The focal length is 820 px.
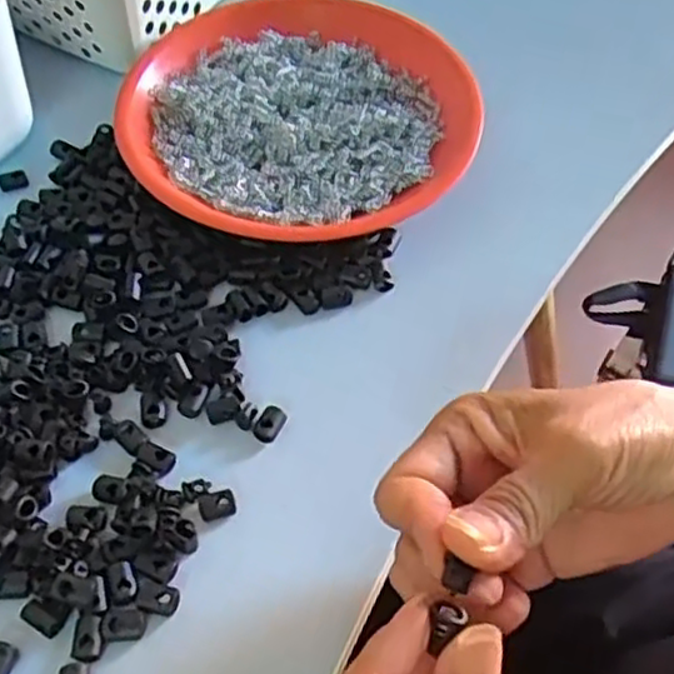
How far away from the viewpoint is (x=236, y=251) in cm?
40.9

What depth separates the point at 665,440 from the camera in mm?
266

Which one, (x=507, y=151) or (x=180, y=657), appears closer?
(x=180, y=657)

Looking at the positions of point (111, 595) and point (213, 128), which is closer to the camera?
point (111, 595)

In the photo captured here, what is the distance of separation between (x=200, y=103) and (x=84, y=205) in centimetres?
8.7

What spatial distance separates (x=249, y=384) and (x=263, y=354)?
1.7 centimetres

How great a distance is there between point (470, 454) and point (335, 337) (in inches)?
4.77

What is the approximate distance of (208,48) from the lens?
0.487 m

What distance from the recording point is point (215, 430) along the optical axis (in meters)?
0.358

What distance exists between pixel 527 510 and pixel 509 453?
35 mm

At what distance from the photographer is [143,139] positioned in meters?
0.436

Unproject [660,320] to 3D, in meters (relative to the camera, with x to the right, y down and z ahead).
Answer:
(0.330, -0.017, 0.835)

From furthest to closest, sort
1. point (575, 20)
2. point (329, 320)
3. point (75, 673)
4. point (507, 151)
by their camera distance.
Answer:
point (507, 151) → point (575, 20) → point (329, 320) → point (75, 673)

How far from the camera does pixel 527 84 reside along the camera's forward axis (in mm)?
741

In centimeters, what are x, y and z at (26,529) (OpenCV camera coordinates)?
(-12.1, 7.5, 31.8)

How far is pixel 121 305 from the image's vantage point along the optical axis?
0.386 metres

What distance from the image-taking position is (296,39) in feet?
1.614

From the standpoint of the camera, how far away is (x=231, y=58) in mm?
479

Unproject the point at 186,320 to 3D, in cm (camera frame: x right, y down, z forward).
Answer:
(-7.2, -0.8, 39.1)

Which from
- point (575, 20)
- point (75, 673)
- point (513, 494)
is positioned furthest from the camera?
point (575, 20)

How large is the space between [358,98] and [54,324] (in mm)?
211

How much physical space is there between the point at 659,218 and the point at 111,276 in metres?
1.250

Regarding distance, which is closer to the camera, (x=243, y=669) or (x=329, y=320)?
(x=243, y=669)
